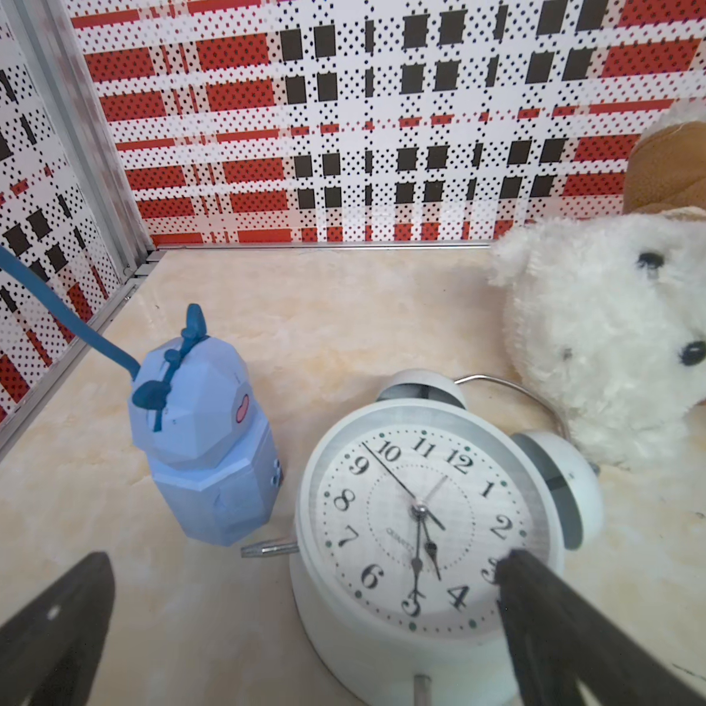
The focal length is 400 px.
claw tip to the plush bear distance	21 cm
